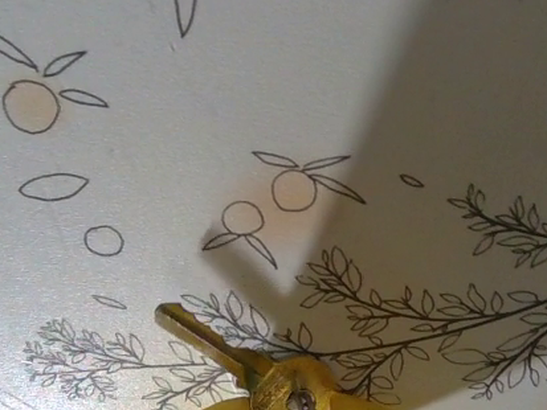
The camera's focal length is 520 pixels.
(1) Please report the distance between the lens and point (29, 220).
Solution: Depth: 3 inches.
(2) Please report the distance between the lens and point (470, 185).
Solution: Depth: 3 inches.
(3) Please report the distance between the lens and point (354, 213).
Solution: Depth: 3 inches.
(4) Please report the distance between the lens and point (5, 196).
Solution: Depth: 3 inches.
